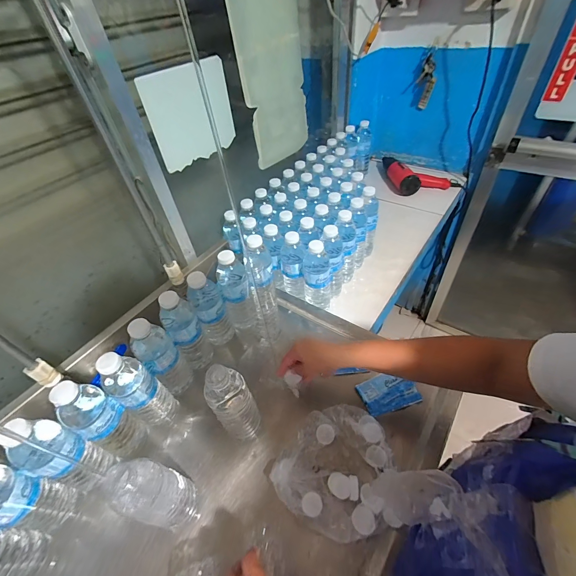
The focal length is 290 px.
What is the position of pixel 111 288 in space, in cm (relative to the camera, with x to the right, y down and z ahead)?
(-39.0, 0.2, 65.1)

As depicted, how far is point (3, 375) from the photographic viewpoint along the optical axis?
0.549 meters

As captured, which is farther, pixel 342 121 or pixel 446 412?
pixel 342 121

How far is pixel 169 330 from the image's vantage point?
1.684ft

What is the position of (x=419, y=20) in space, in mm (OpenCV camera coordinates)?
(403, -819, 900)

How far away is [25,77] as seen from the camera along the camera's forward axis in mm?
588

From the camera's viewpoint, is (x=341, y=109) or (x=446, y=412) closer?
(x=446, y=412)

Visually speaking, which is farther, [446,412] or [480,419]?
[480,419]

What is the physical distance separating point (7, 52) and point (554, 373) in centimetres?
98.4

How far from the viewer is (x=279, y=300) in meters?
0.742

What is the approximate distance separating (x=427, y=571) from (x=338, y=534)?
19.1 centimetres

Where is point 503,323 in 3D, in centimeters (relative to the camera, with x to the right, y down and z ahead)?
(134.4, 21.9, 184.1)

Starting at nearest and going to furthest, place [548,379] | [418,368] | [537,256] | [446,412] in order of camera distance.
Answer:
[548,379] → [418,368] → [446,412] → [537,256]

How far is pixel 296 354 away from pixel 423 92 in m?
1.062

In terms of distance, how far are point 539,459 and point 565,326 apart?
216.2 cm

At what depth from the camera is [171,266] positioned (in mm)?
556

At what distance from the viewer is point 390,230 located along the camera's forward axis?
0.943m

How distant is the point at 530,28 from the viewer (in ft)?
2.621

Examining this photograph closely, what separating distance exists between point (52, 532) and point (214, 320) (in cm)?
39.9

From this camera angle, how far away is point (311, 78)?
1.053 meters

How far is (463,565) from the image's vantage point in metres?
0.227

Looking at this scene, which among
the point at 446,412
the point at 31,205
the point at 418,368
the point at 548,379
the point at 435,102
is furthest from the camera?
the point at 435,102

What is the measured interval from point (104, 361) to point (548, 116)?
131.2 centimetres
